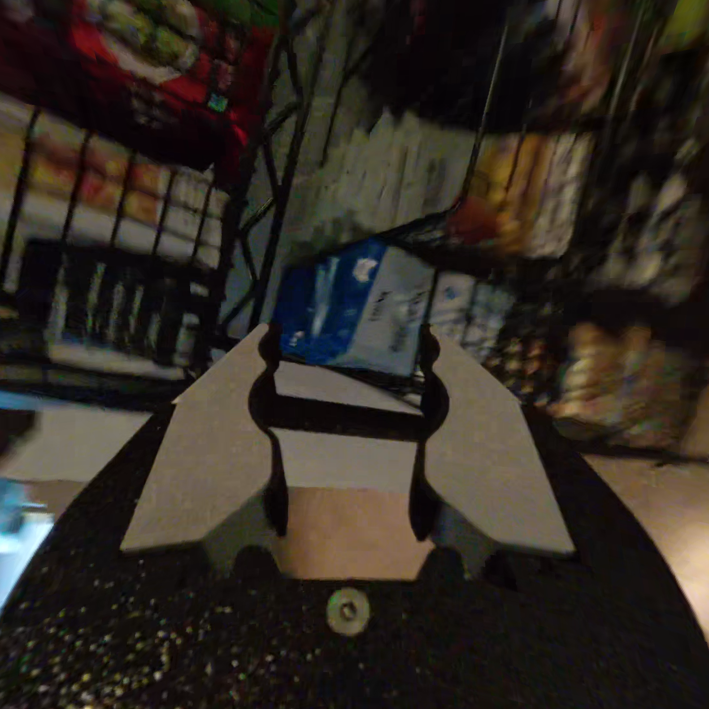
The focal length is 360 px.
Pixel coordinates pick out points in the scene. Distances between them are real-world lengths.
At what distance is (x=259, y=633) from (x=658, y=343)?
589mm

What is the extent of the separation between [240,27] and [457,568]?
0.965 feet

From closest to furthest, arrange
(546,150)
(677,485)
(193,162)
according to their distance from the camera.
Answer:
1. (193,162)
2. (546,150)
3. (677,485)

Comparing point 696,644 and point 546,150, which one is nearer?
point 696,644

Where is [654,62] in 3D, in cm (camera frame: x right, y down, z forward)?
(39.2, -38.1, 48.7)

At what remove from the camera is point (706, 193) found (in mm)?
475

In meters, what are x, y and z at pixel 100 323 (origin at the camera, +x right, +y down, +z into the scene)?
(-0.161, -0.019, 0.228)

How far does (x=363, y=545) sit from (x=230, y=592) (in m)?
2.04

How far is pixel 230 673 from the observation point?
43 millimetres

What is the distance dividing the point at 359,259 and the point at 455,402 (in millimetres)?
331

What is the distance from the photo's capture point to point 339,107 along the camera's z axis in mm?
652

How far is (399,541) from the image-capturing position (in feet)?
5.26

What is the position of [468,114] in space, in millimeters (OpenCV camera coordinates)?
(131, -275, 425)

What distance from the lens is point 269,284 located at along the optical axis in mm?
684

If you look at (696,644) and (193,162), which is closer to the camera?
(696,644)

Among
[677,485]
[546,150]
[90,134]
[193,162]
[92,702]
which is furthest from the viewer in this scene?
[677,485]

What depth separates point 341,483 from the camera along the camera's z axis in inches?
32.97

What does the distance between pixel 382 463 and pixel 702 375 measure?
1.992 ft

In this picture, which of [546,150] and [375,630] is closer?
[375,630]

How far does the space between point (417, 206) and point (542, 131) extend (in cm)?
14.3

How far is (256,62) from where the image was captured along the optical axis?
0.23 metres

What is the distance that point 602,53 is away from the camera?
0.35 meters

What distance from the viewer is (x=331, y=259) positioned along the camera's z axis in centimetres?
45.2
